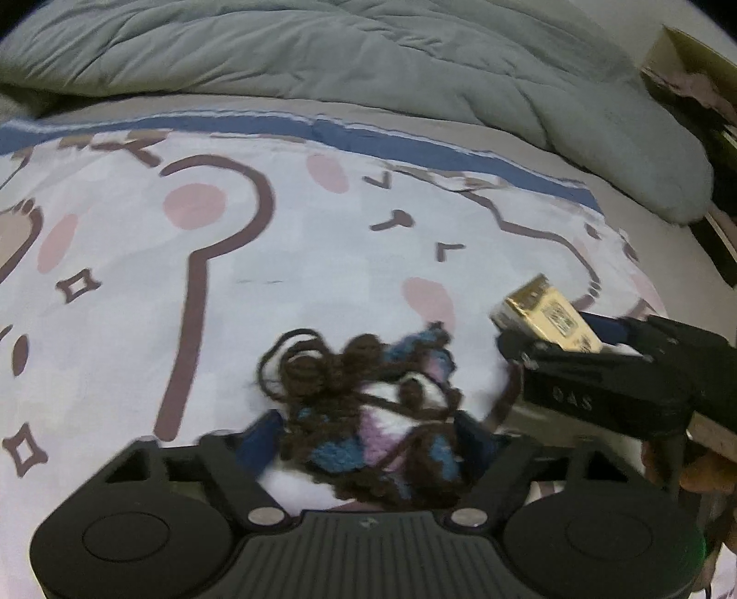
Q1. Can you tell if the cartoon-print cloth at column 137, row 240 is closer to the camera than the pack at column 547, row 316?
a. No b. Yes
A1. b.

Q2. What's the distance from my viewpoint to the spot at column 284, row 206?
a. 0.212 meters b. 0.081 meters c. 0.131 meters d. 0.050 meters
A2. a.

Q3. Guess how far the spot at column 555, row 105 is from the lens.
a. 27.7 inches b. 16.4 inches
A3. b.

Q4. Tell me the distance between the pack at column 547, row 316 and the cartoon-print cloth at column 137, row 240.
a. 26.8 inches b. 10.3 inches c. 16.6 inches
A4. b.

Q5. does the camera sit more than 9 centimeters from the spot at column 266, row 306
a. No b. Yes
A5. b.

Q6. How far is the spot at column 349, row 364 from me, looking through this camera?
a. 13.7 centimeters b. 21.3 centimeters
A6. a.

